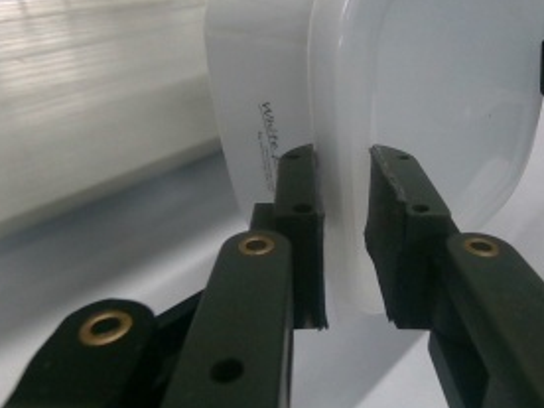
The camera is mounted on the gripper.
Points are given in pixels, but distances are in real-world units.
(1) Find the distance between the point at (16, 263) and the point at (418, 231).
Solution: 0.170m.
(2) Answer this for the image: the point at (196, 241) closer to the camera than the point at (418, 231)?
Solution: No.
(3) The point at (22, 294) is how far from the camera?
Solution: 0.177m.
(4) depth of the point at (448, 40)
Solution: 0.129m.
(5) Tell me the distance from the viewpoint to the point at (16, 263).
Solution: 0.185m.
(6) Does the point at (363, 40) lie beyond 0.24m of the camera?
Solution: No.
